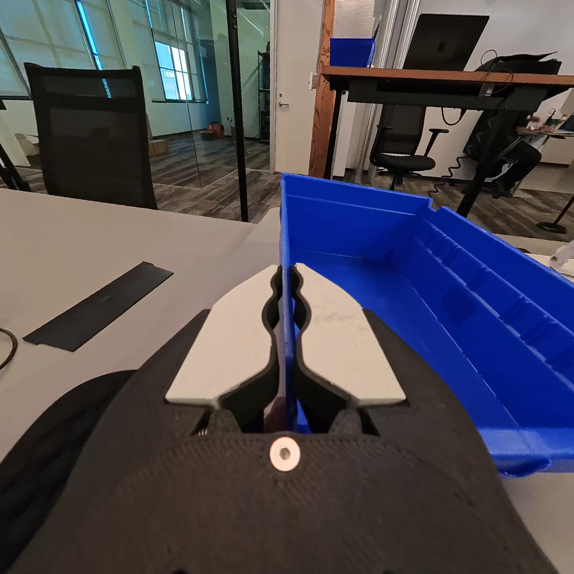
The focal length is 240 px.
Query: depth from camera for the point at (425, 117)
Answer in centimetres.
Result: 342.0
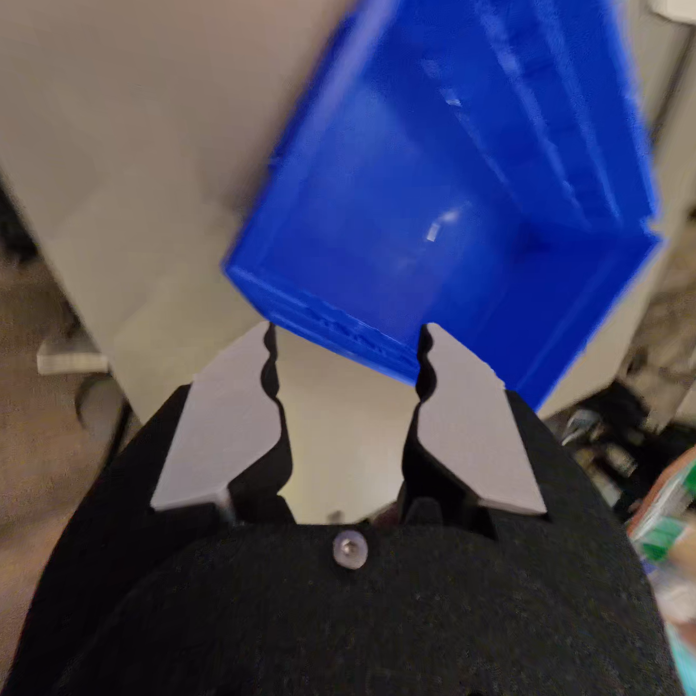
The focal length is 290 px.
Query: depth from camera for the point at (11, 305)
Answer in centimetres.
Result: 70.1
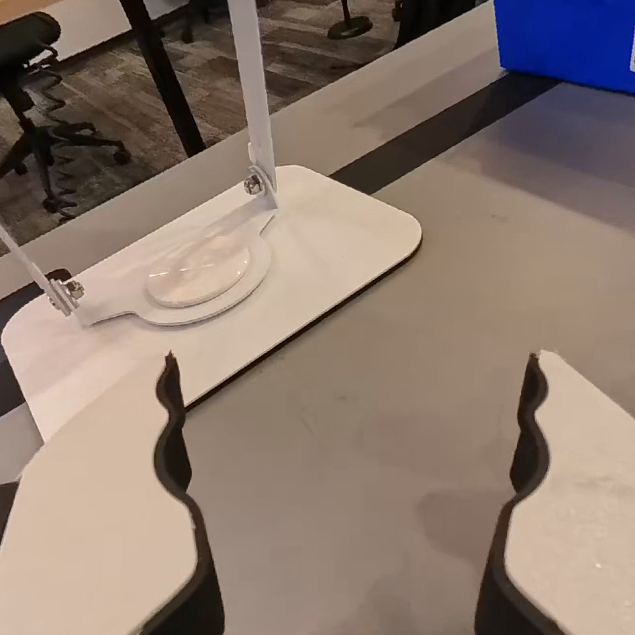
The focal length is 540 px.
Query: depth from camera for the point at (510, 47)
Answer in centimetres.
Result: 42.6
